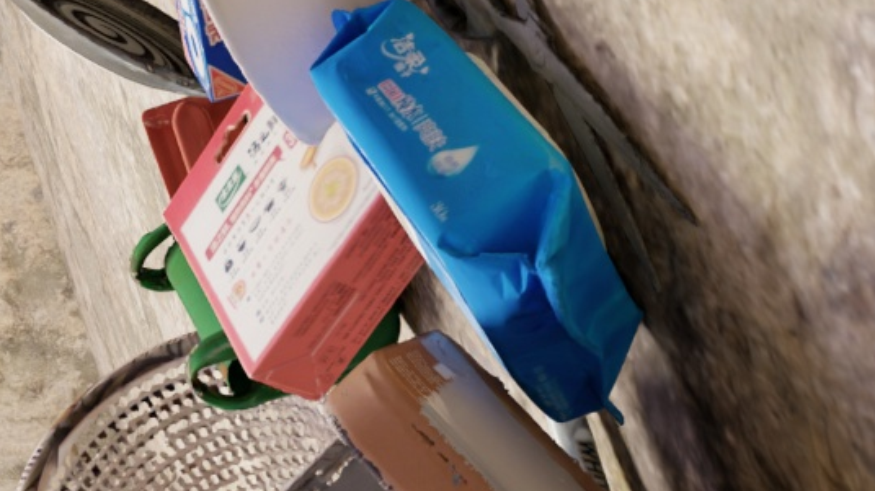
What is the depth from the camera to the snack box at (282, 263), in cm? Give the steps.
Opposite edges: (163, 105), (320, 398)
Physical size parallel to the image plane ~ 14.9 cm
Size in the image = sqrt((320 - 163)**2 + (398 - 105)**2) = 332 px
Focal length ~ 1500 px
Distance from the camera = focal length * physical size / size in the image = 1500 * 14.9 / 332 = 67.3 cm
